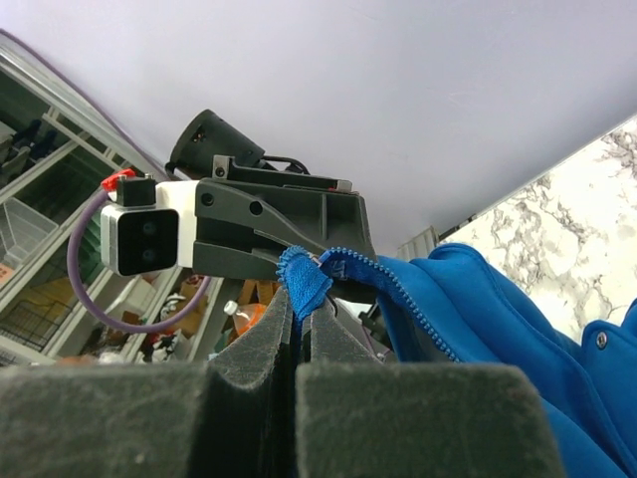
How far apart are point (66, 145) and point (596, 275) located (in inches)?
114.39

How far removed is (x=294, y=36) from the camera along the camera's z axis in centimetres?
62.3

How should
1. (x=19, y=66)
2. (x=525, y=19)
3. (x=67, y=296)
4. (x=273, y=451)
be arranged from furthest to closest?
(x=67, y=296), (x=19, y=66), (x=525, y=19), (x=273, y=451)

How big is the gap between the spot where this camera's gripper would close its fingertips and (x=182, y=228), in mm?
132

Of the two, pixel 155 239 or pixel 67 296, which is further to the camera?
pixel 67 296

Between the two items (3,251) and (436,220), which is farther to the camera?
(3,251)

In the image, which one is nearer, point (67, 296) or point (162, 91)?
point (162, 91)

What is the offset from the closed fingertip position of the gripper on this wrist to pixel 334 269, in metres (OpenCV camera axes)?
(0.011, -0.008, 0.008)

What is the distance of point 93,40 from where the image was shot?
65.1 cm

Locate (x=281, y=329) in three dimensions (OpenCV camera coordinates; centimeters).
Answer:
(-1.0, 2.2, 9.8)

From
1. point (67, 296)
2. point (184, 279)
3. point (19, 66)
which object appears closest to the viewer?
point (19, 66)

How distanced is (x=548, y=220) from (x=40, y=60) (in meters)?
0.903

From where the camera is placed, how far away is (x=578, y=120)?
2.187 feet

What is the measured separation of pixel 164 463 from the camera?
3.0cm

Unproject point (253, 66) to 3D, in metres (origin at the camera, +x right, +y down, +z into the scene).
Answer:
(-0.116, -0.298, 0.659)

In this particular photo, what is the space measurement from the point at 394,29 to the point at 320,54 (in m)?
0.122

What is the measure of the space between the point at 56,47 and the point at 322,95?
1.529 ft

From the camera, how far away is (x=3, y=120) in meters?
2.491

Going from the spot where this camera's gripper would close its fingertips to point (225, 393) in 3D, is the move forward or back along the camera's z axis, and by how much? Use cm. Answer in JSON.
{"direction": "back", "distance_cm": 10.8}

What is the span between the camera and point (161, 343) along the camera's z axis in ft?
7.129

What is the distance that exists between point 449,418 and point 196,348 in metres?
2.526

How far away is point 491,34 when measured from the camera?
596mm

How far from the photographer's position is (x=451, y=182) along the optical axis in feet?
2.531

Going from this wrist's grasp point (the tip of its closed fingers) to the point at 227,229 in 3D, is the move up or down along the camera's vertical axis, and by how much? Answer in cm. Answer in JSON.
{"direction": "up", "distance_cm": 2.7}

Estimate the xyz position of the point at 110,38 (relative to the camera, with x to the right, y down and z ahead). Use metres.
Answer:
(-0.353, -0.341, 0.646)

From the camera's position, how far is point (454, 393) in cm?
3.1

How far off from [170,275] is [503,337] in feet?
8.416
